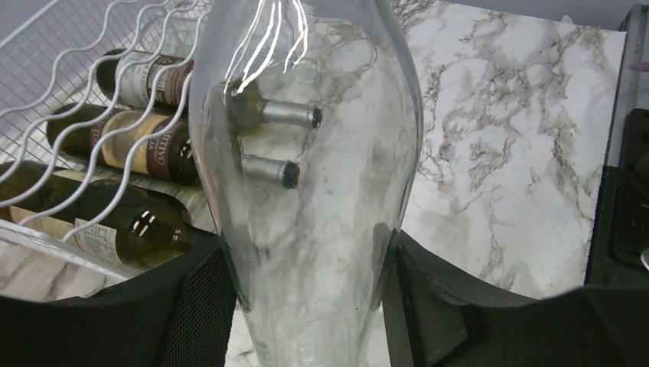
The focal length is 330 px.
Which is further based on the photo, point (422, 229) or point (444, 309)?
point (422, 229)

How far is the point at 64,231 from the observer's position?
0.961 feet

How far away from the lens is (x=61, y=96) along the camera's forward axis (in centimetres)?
51.4

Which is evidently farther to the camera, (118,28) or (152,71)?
(118,28)

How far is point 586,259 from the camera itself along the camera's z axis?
0.304 metres

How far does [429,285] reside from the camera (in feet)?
0.257

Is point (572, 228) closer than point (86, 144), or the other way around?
point (572, 228)

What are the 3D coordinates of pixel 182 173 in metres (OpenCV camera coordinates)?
(-0.147, -0.015, 0.336)

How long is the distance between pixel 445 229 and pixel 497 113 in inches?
6.91

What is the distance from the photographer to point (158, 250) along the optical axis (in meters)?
0.296

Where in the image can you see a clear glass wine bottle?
[306,176]

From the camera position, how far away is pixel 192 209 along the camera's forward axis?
0.377 m

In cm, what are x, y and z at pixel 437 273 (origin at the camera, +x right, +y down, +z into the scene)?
(2.9, 2.3, 8.8)

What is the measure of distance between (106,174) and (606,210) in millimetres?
507

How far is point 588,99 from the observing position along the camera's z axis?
401mm

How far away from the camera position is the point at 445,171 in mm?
369

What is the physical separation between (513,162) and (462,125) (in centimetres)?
7.3

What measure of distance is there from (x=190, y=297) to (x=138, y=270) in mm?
266
